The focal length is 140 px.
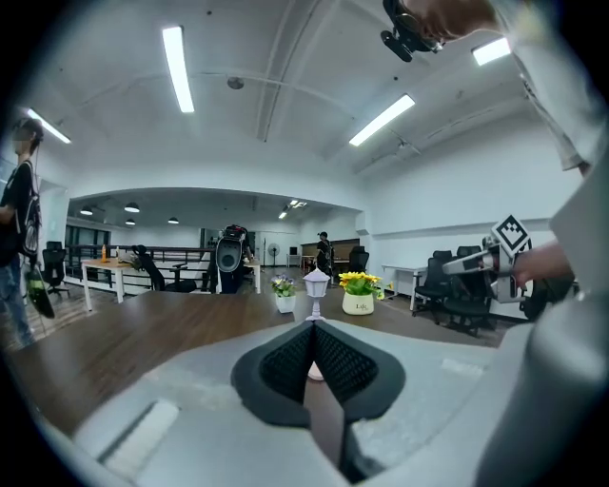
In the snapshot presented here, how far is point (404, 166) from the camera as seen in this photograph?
2.419 metres

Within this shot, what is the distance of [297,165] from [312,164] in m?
0.379

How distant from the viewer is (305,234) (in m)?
5.310

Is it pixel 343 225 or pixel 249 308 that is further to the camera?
pixel 343 225

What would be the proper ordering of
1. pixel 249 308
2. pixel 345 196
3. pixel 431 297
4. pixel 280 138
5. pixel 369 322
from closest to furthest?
pixel 369 322 < pixel 249 308 < pixel 431 297 < pixel 280 138 < pixel 345 196

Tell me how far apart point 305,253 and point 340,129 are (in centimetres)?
385.8

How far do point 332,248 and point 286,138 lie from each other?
2922 mm

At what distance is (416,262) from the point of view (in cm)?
239.2

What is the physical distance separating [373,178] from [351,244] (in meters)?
1.919

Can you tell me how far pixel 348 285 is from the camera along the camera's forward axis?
1.821 ft

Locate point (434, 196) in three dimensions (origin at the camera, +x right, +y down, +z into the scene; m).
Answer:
(2.212, -0.883, 1.942)

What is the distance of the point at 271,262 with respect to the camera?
16.316 ft

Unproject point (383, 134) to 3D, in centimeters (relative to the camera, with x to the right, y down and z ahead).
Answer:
(143.1, -210.9, 209.0)

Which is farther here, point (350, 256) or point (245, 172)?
point (350, 256)

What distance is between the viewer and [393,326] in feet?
1.330

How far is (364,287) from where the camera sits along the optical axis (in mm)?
516

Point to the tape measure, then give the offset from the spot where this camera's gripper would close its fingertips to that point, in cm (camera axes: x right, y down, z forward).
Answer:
(315, 372), offset (0.8, 20.0, 12.4)

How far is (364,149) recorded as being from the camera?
8.702 feet
